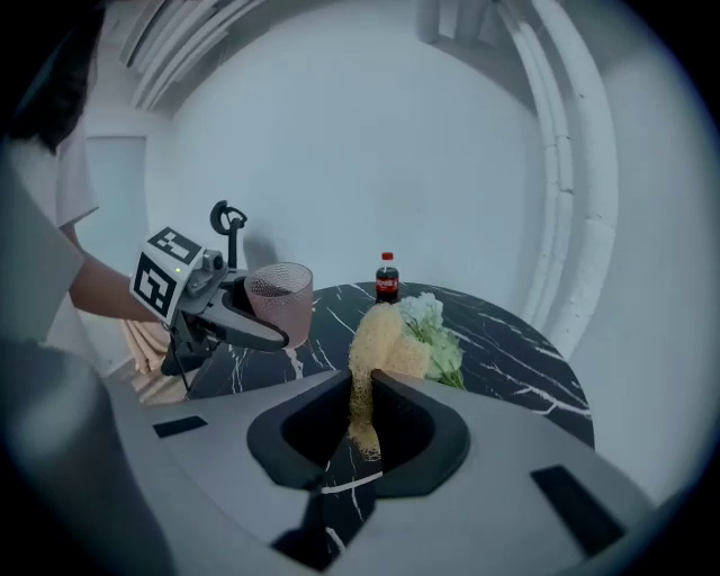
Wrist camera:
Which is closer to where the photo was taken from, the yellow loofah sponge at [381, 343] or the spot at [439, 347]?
The yellow loofah sponge at [381, 343]
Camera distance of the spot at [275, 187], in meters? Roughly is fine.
0.86 m
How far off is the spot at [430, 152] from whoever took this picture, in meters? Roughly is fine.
0.60 m
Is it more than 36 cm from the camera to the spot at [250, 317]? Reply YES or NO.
NO
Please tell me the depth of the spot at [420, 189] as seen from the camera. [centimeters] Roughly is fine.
68 cm
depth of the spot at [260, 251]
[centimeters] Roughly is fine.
105 cm
